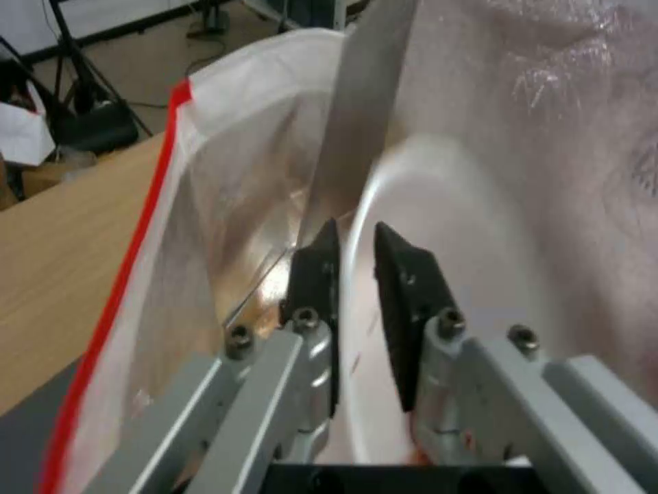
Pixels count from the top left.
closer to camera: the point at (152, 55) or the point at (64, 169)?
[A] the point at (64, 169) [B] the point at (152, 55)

A

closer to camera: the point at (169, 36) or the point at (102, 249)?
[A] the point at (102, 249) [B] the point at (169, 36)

A

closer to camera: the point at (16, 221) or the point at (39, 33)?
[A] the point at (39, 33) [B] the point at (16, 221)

B

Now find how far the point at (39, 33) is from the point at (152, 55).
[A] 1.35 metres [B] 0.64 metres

B

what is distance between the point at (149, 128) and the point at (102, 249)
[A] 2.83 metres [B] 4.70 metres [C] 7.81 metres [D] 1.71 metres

D

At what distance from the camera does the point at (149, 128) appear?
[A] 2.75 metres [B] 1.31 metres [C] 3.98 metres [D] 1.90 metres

D

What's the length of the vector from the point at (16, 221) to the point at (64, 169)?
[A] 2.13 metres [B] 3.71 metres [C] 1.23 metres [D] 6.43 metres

C

